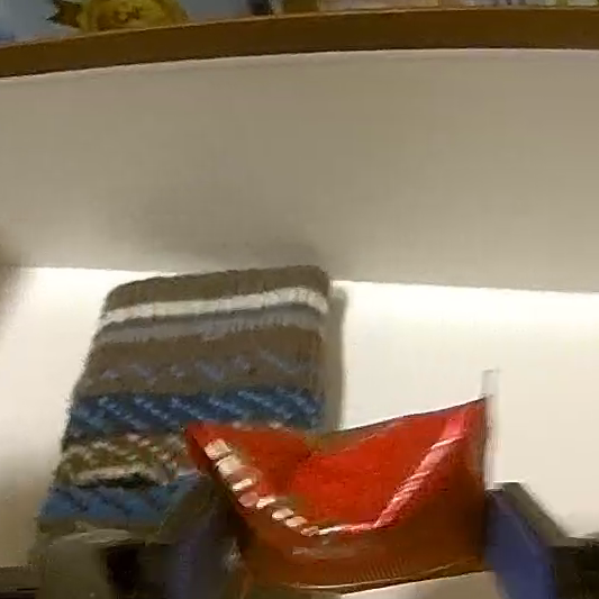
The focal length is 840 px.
how wide would u say the red foil packet is
[cm] Tell me briefly.
My estimate is 2.7 cm.
The red foil packet: how long (cm)? Tell me briefly.
Around 4.0 cm long.
